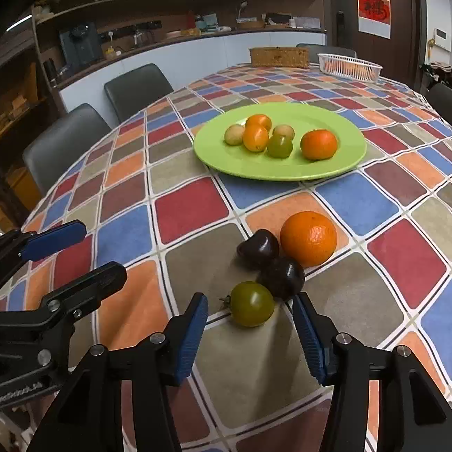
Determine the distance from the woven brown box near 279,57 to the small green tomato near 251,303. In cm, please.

97.3 cm

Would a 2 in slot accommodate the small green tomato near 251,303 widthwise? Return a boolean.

true

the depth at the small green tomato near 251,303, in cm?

11.9 cm

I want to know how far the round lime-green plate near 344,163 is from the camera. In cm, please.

19.1 cm

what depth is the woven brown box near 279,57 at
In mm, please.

656 mm

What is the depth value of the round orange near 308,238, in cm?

13.0 cm

